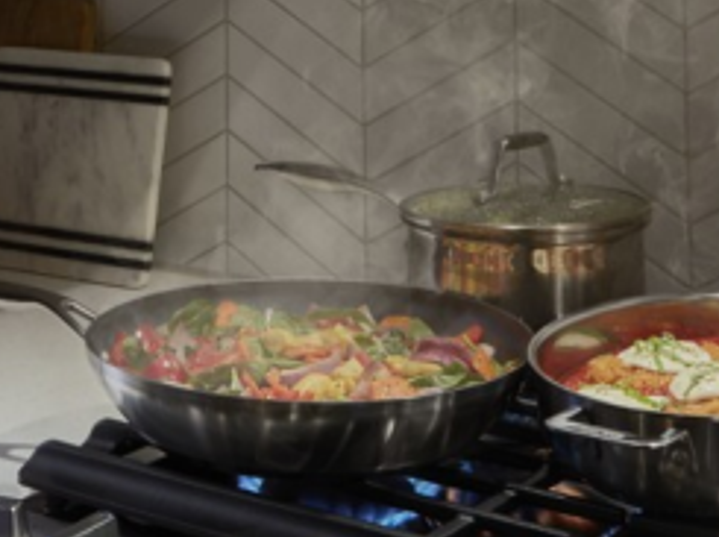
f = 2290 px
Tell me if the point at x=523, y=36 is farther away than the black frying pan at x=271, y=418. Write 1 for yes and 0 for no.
1
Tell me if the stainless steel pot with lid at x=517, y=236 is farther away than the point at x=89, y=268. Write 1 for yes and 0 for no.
0
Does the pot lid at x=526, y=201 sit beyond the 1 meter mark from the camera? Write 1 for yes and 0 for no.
1
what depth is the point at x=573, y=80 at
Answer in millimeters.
Roughly 2000 millimeters.
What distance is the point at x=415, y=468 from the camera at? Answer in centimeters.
163.8 centimeters from the camera.
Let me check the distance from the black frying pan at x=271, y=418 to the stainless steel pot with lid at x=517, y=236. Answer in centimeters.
Approximately 30.3 centimeters.
